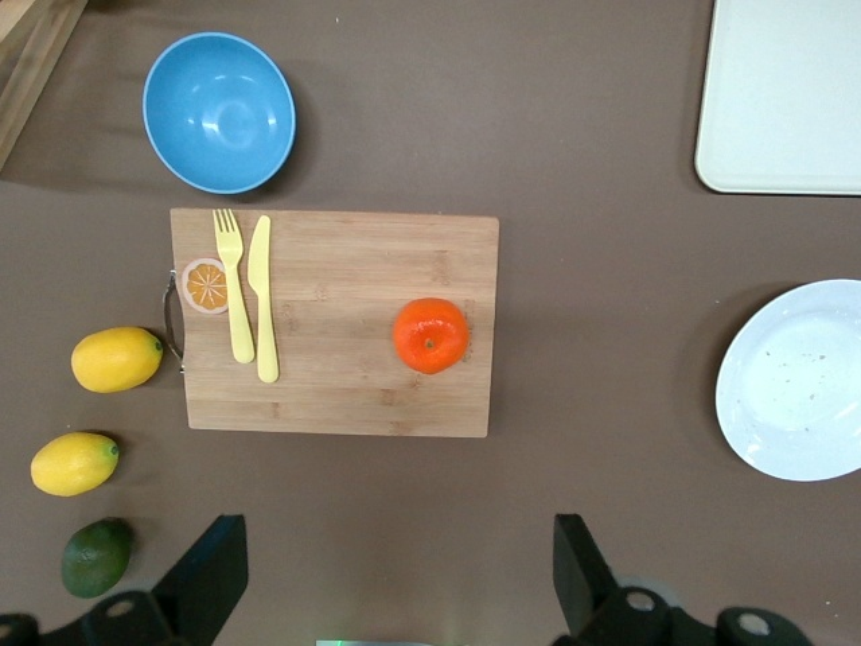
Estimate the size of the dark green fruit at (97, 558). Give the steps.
Actual size ≈ 7.8 cm
Edges: (97, 521), (97, 595)
Apparent size = 595 - 521 = 74 px
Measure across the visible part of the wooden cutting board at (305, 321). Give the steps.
Actual size ≈ 32.1 cm
Edges: (183, 317), (493, 328)
Apparent size = sqrt((493 - 183)^2 + (328 - 317)^2) = 310 px
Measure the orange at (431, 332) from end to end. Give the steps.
Actual size ≈ 7.3 cm
Edges: (431, 298), (431, 373)
Apparent size = 373 - 298 = 75 px
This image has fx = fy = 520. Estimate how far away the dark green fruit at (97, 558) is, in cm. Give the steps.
Distance = focal length * actual size / apparent size = 520 * 7.8 / 74 = 54.8 cm
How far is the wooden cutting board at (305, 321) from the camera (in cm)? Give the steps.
Distance = focal length * actual size / apparent size = 520 * 32.1 / 310 = 53.8 cm
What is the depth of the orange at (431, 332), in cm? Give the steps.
Distance = focal length * actual size / apparent size = 520 * 7.3 / 75 = 50.6 cm
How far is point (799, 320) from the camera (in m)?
0.546
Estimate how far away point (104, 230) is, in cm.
52.9
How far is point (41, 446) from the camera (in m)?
0.584
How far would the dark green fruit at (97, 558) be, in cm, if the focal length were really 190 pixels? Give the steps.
Distance = focal length * actual size / apparent size = 190 * 7.8 / 74 = 20.0 cm
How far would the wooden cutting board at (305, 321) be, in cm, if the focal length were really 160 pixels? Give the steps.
Distance = focal length * actual size / apparent size = 160 * 32.1 / 310 = 16.6 cm
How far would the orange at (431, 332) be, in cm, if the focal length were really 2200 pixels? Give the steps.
Distance = focal length * actual size / apparent size = 2200 * 7.3 / 75 = 214.1 cm
